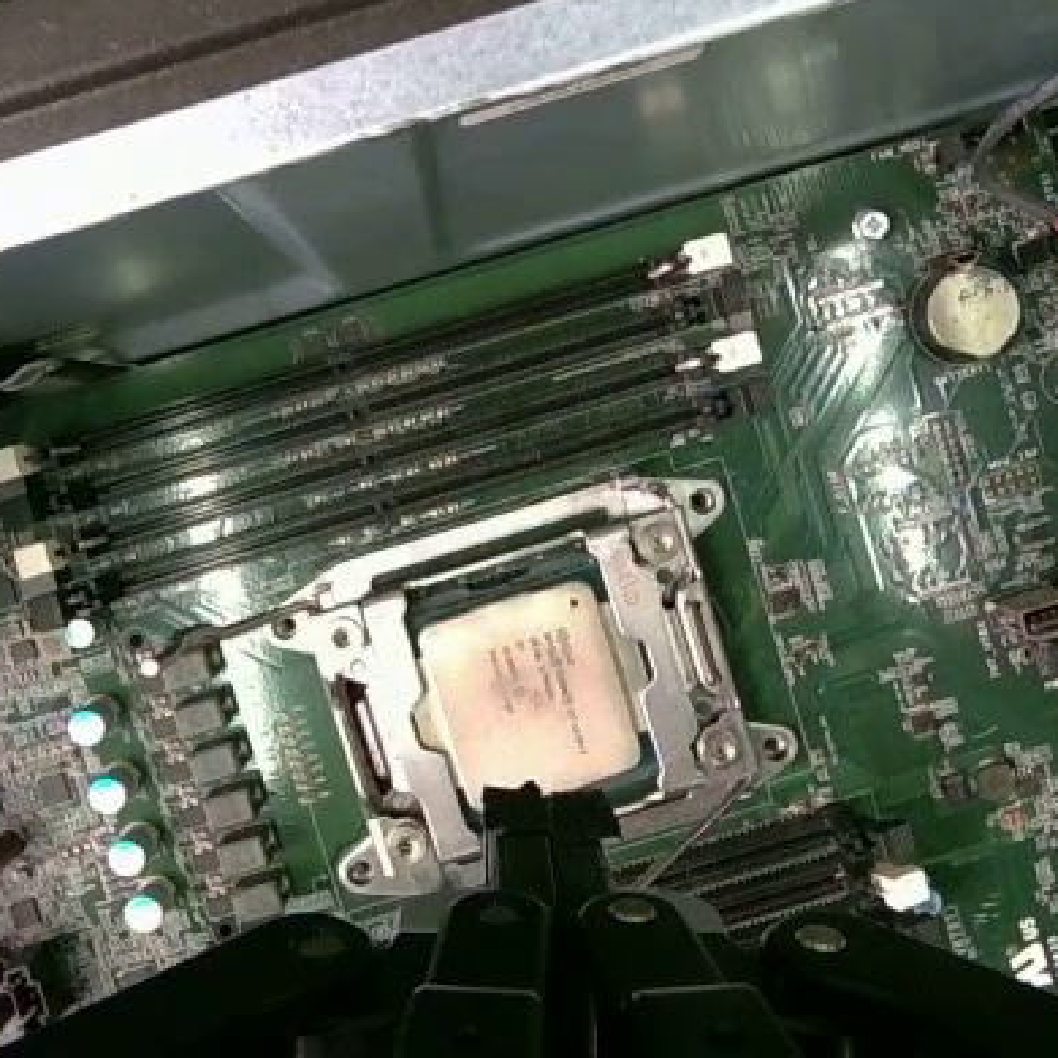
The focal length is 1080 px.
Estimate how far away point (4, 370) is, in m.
0.203
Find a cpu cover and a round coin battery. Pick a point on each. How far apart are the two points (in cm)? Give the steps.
Cpu cover: at (676, 549), depth ≈ 22.6 cm
Round coin battery: at (961, 310), depth ≈ 22.7 cm
Gap across the image ≈ 7.9 cm
Depth gap = 22.7 - 22.6 = 0.1 cm
Straight-line distance = sqrt(gap across the image^2 + depth gap^2) = sqrt(7.9^2 + 0.1^2) = 7.9 cm
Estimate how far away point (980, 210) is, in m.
0.233
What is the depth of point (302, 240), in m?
0.167
